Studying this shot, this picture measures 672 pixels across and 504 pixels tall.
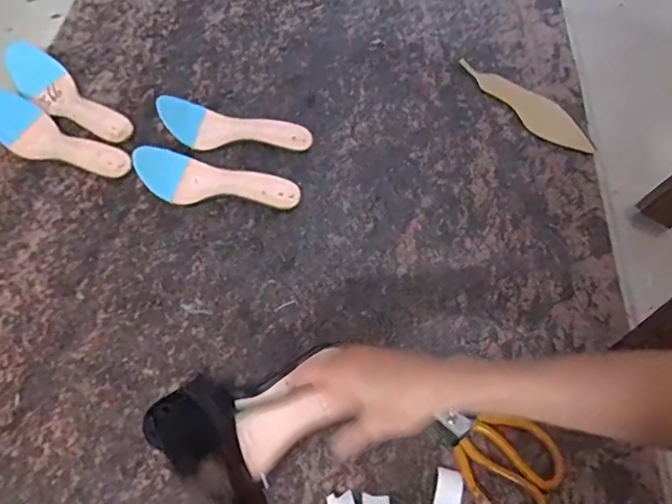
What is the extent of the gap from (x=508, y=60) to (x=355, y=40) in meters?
0.273

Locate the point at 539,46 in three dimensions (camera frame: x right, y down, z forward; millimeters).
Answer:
(363, -365, 911)

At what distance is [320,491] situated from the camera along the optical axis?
550 millimetres

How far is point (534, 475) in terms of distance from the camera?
0.548 m

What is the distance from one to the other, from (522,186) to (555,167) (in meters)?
0.065

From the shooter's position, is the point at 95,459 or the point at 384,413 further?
the point at 95,459

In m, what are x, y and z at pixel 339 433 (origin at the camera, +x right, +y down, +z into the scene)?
(0.004, 0.165, 0.468)

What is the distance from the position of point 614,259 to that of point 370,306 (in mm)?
352

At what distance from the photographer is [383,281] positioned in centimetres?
67.9

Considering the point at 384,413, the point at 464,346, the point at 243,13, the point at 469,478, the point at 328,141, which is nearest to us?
the point at 384,413

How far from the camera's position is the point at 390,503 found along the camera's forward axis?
0.539 m

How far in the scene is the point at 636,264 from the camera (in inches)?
27.14

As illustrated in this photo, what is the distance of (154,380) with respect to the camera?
0.614m

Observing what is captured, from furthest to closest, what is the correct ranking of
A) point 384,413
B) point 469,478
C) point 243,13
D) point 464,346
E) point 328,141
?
point 243,13 → point 328,141 → point 464,346 → point 469,478 → point 384,413

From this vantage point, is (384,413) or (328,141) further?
(328,141)

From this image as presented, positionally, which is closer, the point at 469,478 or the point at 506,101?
the point at 469,478

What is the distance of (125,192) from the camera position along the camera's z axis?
0.761m

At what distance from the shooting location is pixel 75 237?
0.725 m

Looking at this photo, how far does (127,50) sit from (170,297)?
50.0 centimetres

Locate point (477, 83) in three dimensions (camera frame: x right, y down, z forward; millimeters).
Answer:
(242, -286, 876)

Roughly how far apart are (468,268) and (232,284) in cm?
31.3

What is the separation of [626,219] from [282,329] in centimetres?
51.3

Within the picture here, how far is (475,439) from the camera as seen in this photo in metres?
0.567
